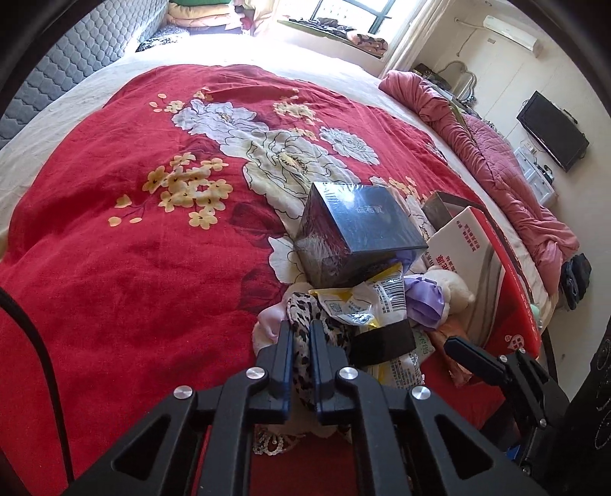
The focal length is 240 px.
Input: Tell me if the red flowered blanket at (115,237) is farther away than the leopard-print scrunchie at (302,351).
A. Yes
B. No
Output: A
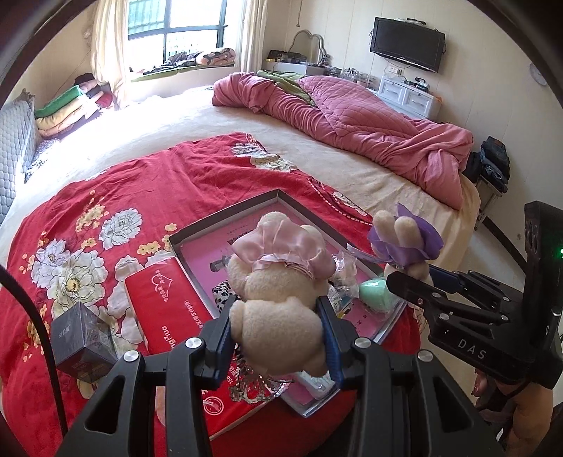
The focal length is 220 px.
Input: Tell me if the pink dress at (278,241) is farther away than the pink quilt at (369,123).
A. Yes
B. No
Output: B
